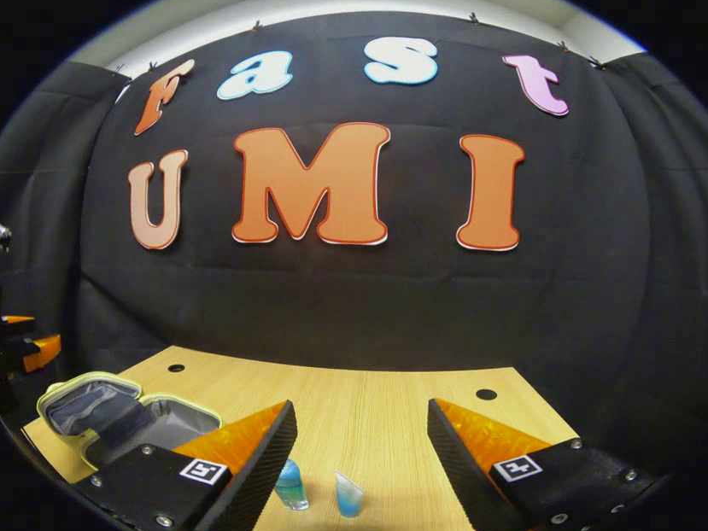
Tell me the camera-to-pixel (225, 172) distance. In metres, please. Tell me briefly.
Roughly 0.569 m.
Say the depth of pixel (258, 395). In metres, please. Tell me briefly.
0.527 m.
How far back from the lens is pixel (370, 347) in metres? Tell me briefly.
About 0.632 m from the camera.
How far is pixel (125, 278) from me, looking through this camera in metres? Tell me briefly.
0.648 m.
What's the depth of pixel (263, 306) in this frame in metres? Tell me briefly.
Pixel (263, 306) sits about 0.634 m away.
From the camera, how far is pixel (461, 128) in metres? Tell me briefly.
The depth is 0.502 m.
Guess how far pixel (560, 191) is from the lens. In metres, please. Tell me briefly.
I'd estimate 0.496 m.
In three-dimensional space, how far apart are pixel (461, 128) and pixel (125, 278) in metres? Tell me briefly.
~1.051 m
